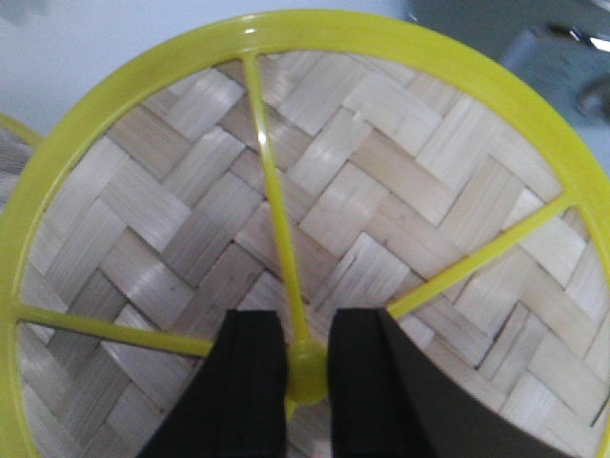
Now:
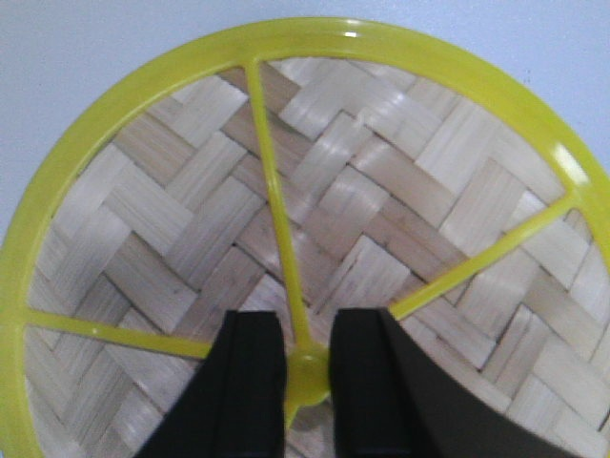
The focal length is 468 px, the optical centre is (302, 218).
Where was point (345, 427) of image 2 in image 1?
on the gripper
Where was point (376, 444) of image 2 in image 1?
on the gripper
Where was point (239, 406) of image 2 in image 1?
on the gripper
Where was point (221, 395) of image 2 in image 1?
on the gripper
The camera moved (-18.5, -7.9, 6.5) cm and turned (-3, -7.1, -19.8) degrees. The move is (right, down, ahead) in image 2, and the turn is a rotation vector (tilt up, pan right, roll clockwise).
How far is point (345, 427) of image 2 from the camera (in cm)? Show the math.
Same point in image 1: it moves with the camera, so can't triangulate
Estimated depth ~ 8.2 cm
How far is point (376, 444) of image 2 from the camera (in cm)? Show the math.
Same point in image 1: it moves with the camera, so can't triangulate
Estimated depth ~ 7.6 cm
